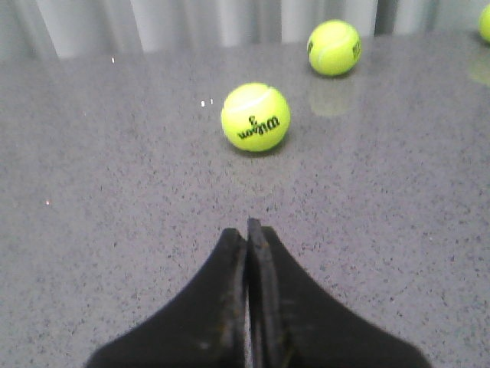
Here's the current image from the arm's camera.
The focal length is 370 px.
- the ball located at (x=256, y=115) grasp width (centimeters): 6.5
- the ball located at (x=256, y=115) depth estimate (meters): 0.341
